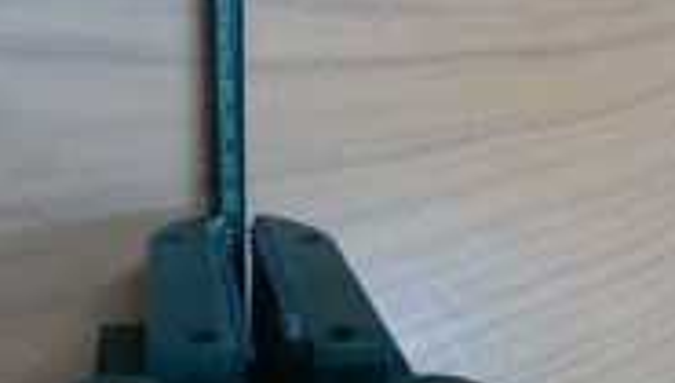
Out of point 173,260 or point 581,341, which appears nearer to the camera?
point 173,260

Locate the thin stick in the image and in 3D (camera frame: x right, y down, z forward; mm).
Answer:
(224, 27), at (-16, -23, 112)

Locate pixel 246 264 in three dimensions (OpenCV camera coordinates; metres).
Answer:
(-0.012, 0.010, 0.103)

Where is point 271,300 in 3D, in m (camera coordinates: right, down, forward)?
(-0.007, 0.012, 0.086)

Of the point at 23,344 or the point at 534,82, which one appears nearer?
the point at 23,344

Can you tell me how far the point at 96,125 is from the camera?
10.3 cm

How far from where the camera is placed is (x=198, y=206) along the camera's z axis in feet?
0.360

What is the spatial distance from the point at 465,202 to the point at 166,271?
0.196 ft

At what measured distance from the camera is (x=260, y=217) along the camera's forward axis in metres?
0.110

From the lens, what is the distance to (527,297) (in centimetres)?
13.7

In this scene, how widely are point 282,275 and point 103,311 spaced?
30mm

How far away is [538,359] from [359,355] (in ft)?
0.230

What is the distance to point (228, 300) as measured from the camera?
0.083 m

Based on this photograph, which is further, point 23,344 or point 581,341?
point 581,341

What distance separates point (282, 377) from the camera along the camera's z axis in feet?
0.265

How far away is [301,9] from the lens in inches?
4.71

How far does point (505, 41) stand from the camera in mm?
137
